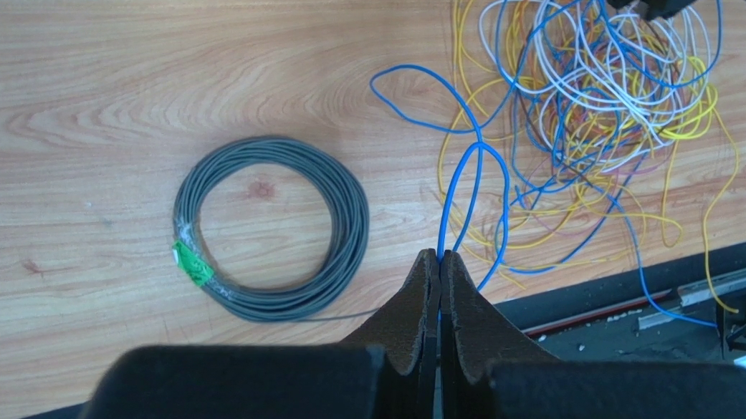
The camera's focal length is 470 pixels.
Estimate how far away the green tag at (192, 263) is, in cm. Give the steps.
Physical size ≈ 2.9 cm
Edges: (173, 244), (208, 280)
Size in the image = √((208 − 173)² + (280 − 244)²) = 50 px
Depth = focal length × physical size ÷ size in the image = 470 × 2.9 ÷ 50 = 27.3 cm
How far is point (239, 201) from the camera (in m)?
0.300
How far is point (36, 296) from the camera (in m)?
0.267
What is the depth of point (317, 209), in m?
0.318
